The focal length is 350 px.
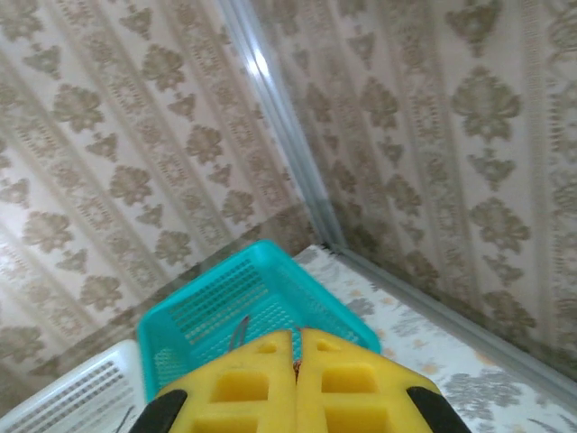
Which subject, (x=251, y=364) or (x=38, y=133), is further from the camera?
(x=38, y=133)

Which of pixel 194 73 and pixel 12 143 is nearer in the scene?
pixel 12 143

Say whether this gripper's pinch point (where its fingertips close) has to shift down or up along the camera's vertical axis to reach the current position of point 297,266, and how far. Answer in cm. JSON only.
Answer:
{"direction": "down", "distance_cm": 4.1}

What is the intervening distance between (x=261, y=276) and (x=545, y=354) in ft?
1.44

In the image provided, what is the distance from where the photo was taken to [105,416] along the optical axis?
553mm

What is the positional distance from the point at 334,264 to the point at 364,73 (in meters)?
0.37

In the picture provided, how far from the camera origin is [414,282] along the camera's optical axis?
607 mm

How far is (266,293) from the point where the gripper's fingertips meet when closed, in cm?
58.4

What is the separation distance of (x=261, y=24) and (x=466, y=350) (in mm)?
557

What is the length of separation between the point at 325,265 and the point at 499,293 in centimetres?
31.8

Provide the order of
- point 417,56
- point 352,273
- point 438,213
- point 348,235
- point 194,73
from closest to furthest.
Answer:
point 417,56
point 438,213
point 194,73
point 352,273
point 348,235

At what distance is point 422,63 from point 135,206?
483mm

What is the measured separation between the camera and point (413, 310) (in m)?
0.52

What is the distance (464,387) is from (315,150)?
0.43 m

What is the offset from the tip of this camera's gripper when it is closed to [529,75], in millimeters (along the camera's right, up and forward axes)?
(181, 143, 172)

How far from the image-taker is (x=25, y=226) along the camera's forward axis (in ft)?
1.73

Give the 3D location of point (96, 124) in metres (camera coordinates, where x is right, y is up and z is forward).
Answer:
(-0.298, 0.140, 0.534)

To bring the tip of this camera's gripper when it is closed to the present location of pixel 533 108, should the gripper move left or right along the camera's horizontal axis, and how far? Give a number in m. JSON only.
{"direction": "right", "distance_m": 0.191}

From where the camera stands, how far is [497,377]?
1.310 ft

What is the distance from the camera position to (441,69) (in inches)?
12.88

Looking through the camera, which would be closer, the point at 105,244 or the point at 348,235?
the point at 105,244

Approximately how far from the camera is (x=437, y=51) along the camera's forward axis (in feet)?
1.05

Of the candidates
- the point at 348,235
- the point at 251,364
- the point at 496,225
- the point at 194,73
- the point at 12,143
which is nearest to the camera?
the point at 251,364

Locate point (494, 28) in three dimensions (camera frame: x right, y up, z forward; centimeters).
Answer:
(15.7, 14.5, 26.9)

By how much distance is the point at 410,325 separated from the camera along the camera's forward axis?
1.647ft

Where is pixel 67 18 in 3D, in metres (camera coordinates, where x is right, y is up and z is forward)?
(-0.311, 0.274, 0.483)

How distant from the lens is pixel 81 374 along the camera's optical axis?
1.744ft
